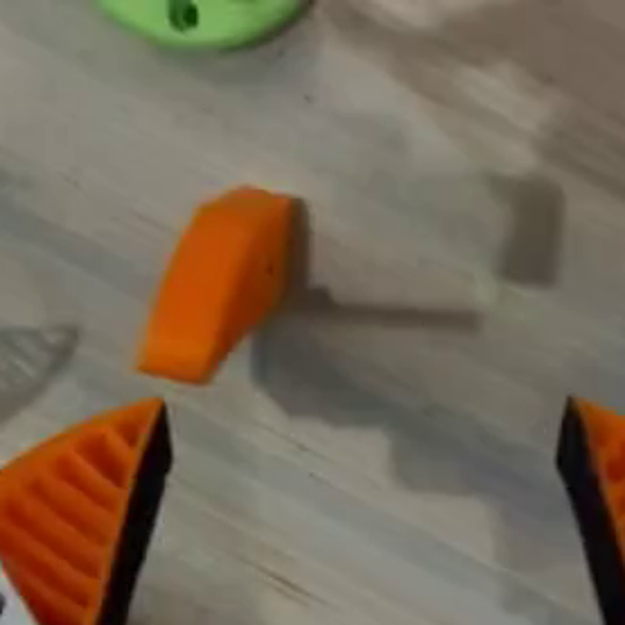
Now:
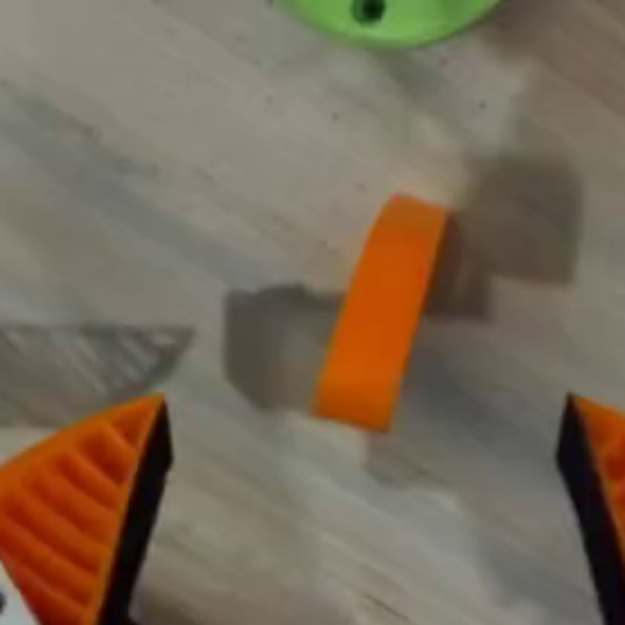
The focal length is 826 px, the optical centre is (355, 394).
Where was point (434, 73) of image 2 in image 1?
[260, 70]
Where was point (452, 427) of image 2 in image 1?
[323, 401]
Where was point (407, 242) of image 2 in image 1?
[227, 223]
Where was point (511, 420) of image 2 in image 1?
[375, 391]
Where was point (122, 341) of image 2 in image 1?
[19, 343]
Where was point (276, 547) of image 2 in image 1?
[179, 527]
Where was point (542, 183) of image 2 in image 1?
[372, 167]
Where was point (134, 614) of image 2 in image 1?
hidden
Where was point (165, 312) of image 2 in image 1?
[54, 312]
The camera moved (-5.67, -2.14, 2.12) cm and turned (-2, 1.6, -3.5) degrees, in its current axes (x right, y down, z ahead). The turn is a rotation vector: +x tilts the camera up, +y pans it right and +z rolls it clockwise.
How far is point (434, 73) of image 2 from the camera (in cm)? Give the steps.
In image 1: (260, 70)
Lens distortion: small
Without the rotation = (260, 70) rotated by (2, -1.6, 3.5) degrees = (256, 29)
Parallax in x = 256 - 434 = -178 px
Pixels from centre = 256 - 355 = -99 px
Depth = (focal length * move right - pixels from centre * move ahead) / parallax = (826 * (-5.67) - (-99) * 2.12) / (-178) = (-4683.42 - (-209.88)) / (-178) = -4473.54 / (-178) = 25.1 cm
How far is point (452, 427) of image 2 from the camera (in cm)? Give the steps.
In image 1: (323, 401)
Lens distortion: small
Without the rotation = (323, 401) rotated by (2, -1.6, 3.5) degrees = (300, 369)
Parallax in x = 300 - 452 = -152 px
Pixels from centre = 300 - 355 = -55 px
Depth = (focal length * move right - pixels from centre * move ahead) / parallax = (826 * (-5.67) - (-55) * 2.12) / (-152) = (-4683.42 - (-116.6)) / (-152) = -4566.82 / (-152) = 30.0 cm
